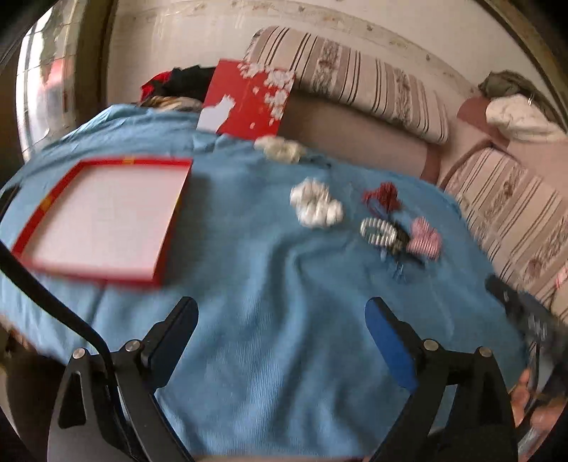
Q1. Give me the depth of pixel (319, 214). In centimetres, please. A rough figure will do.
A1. Estimated at 33 centimetres.

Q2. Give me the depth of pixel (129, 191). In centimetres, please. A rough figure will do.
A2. The depth is 29 centimetres.

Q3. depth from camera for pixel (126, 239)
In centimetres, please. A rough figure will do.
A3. That's 23 centimetres.

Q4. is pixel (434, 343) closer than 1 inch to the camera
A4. no

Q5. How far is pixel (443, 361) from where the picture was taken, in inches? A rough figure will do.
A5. About 2 inches.

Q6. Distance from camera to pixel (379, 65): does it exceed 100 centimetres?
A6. no

